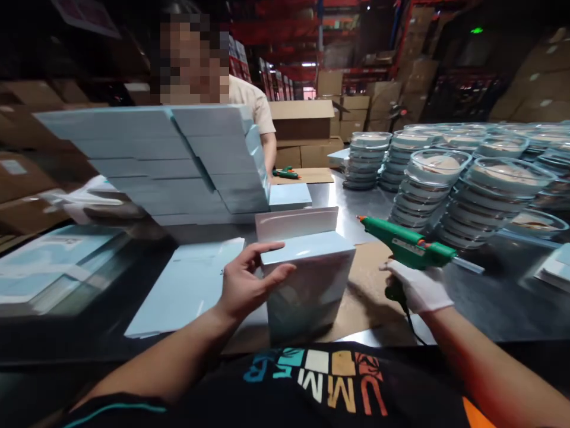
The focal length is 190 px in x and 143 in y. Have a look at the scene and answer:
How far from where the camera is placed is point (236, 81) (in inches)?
31.93

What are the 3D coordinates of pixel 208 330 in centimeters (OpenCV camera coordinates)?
(-9.3, 19.1, 24.6)

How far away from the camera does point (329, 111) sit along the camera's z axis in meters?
1.787

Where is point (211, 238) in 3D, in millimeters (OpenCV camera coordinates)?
(-321, 147, 895)

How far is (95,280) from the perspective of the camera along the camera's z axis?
2.009 ft

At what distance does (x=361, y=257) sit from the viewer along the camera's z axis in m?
0.517

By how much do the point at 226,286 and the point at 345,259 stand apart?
169mm

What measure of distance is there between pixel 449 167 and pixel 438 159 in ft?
0.130

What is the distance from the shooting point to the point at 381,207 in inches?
31.65

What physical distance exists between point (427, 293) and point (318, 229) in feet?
0.662

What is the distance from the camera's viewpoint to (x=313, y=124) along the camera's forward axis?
1.979 meters

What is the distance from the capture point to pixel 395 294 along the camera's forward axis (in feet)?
0.992

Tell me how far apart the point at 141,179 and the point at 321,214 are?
55.2cm

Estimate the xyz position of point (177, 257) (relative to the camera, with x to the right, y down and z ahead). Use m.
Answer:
(-0.317, 0.175, 0.615)

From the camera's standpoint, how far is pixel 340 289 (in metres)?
0.305

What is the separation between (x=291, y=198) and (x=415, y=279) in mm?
472

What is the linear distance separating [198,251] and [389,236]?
1.804 feet

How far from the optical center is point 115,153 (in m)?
0.538
